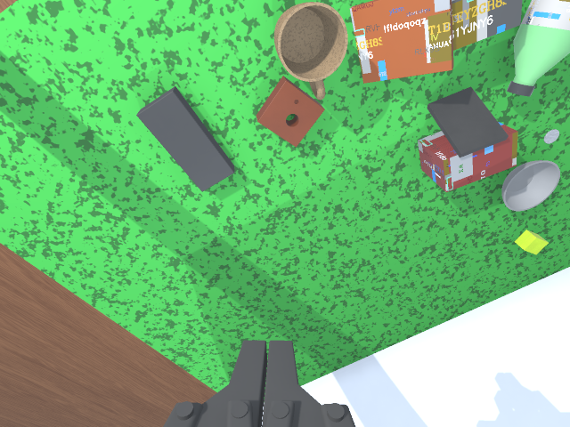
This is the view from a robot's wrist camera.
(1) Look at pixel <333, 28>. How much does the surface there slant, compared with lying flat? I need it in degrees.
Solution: 86 deg
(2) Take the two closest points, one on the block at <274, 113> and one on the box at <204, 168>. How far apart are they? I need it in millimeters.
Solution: 67 mm
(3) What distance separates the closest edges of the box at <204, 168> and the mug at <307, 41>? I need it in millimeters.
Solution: 130 mm
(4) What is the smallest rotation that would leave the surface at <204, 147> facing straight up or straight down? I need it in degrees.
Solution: 0 deg
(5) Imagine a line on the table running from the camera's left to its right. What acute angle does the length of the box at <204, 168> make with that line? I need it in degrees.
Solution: 61 deg
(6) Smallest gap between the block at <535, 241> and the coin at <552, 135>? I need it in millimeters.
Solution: 187 mm
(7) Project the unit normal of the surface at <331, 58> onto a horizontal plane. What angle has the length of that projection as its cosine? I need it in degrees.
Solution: 3 deg
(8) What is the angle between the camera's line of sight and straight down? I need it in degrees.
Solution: 34 deg
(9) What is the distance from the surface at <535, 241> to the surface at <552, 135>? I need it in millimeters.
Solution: 212 mm
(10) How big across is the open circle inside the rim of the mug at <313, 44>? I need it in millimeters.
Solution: 70 mm
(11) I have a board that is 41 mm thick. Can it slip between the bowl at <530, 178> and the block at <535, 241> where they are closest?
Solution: yep
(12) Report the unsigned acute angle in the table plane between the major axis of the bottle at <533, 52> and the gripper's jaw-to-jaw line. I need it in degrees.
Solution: 81 deg
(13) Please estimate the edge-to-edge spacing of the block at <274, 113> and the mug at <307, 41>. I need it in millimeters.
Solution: 8 mm
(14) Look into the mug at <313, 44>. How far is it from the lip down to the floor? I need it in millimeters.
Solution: 72 mm
